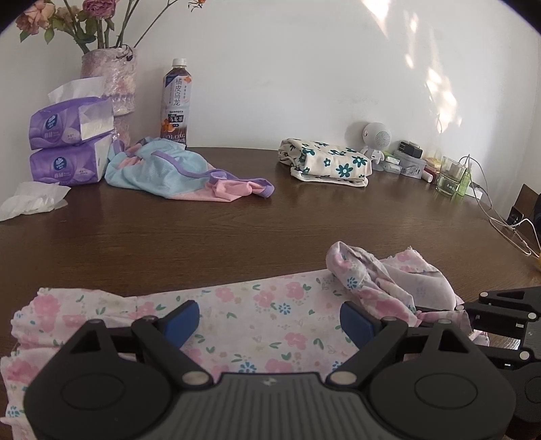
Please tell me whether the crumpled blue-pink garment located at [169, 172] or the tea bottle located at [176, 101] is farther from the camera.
tea bottle
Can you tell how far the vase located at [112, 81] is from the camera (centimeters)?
33.0
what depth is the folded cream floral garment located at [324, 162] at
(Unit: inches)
17.3
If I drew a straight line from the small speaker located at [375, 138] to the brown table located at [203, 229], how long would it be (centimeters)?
56.8
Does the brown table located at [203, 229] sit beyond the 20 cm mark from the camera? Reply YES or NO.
YES
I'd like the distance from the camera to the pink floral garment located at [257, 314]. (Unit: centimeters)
17.1
